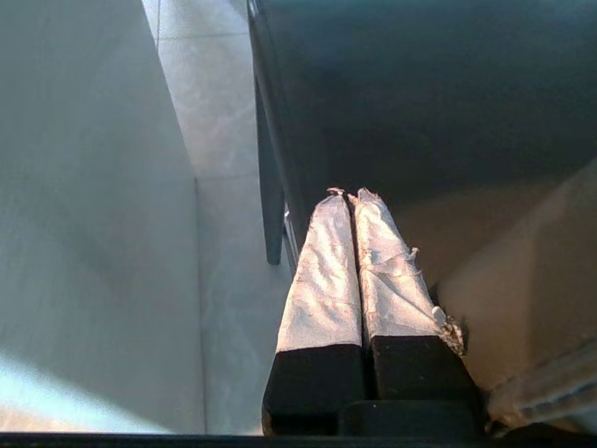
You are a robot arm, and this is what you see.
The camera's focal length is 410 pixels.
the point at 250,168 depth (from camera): 1.073 m.
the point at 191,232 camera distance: 0.892 m.
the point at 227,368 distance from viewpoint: 0.785 m.
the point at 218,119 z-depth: 1.171 m.
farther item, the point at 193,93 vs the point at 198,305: The point at 193,93.
